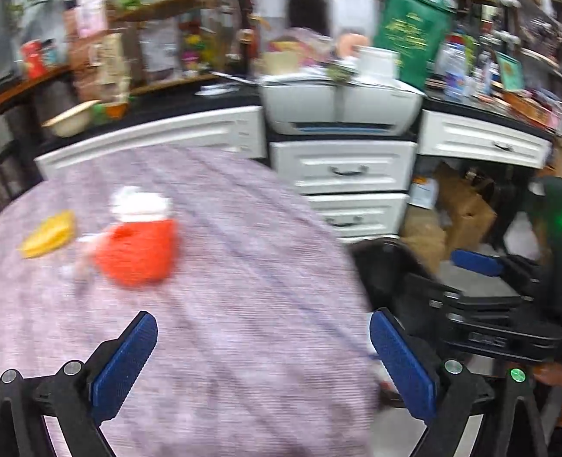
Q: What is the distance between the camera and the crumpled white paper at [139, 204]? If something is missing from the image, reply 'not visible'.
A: 290 mm
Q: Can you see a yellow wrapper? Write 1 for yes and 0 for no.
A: 1
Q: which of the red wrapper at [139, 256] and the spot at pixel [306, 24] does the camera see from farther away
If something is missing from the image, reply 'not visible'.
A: the spot at pixel [306, 24]
